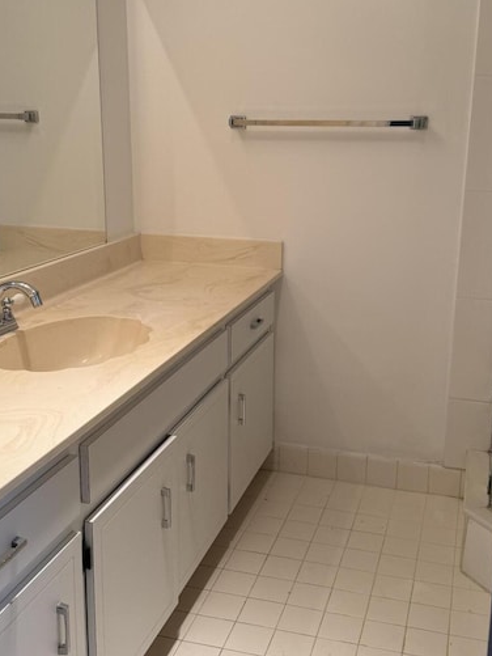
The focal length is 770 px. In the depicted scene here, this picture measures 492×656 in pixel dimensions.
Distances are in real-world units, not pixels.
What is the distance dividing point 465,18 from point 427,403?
1326mm

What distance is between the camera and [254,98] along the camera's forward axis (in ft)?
8.76

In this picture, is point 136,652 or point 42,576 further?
point 136,652

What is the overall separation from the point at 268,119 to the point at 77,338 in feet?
3.51

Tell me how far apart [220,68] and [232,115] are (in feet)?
0.55

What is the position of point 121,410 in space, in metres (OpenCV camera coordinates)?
(-0.26, 0.17, 1.65)

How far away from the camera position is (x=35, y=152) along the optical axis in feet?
7.63

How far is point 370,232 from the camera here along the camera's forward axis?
8.85 feet

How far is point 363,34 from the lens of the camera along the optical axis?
2.52 meters

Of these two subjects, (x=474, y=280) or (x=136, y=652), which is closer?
(x=136, y=652)

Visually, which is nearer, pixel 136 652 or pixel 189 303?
pixel 136 652

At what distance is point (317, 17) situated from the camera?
255 centimetres

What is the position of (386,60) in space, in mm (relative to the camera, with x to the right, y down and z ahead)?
(468, -890, 2526)

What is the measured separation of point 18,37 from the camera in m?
2.20

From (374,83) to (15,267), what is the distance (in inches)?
51.7

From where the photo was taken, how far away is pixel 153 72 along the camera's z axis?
275cm

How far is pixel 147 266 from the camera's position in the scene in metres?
2.82

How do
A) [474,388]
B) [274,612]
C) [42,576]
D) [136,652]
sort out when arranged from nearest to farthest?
[42,576]
[136,652]
[274,612]
[474,388]

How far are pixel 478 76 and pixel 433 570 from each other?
5.17 feet

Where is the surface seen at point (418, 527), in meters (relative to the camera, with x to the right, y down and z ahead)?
(0.60, 0.69, 2.69)

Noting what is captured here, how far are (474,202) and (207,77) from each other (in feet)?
3.36

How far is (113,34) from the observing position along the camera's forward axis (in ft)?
8.68

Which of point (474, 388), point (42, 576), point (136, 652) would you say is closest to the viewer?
point (42, 576)
